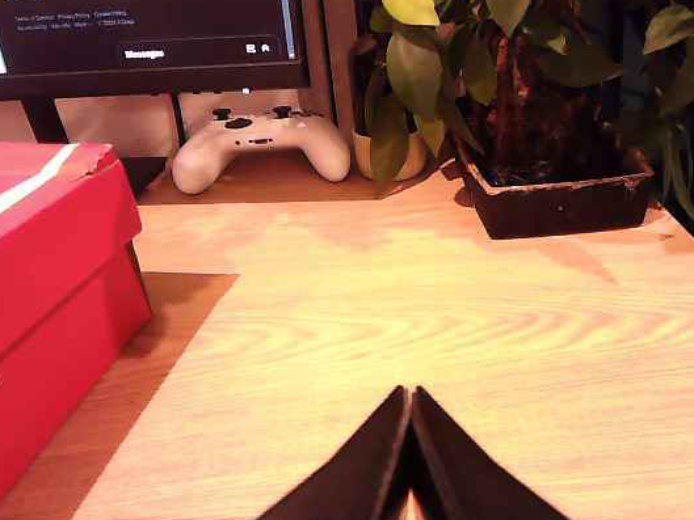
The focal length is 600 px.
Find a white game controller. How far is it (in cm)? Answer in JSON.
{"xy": [204, 156], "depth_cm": 54.0}
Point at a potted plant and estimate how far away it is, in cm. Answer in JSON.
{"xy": [547, 169], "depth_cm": 49.6}
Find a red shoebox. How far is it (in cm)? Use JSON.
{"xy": [61, 304], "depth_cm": 29.9}
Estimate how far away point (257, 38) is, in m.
0.405
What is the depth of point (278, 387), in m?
0.325
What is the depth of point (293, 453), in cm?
28.5
